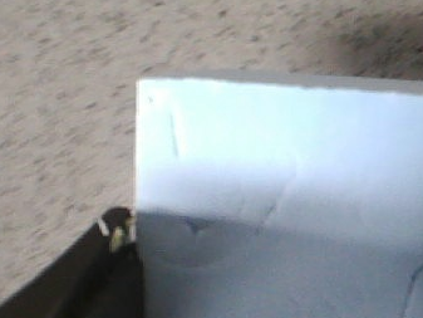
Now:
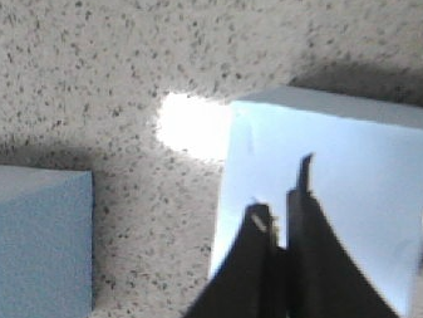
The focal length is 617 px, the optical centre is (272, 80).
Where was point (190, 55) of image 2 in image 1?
[34, 191]
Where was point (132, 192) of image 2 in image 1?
out of view
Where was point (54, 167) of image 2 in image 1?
out of view
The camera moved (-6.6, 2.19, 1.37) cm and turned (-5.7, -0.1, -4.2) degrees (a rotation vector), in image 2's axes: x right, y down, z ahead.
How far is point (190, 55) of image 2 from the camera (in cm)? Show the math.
In image 1: (34, 191)
Lens distortion: small
With the camera's turn undone = (34, 191) rotated by (5.7, 0.1, 4.2) degrees = (33, 111)
Shift in x = 33 − 190 = -157 px
Pixels from centre = 33 − 272 = -239 px
Depth = (focal length × move right − pixels from centre × move ahead) / shift = (617 × (-6.6) − (-239) × 1.37) / (-157) = (-4072.2 − (-327.43)) / (-157) = -3744.77 / (-157) = 23.9 cm
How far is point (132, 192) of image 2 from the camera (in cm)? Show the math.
In image 1: out of view, so can't triangulate
Depth by eye ≈ 25.1 cm
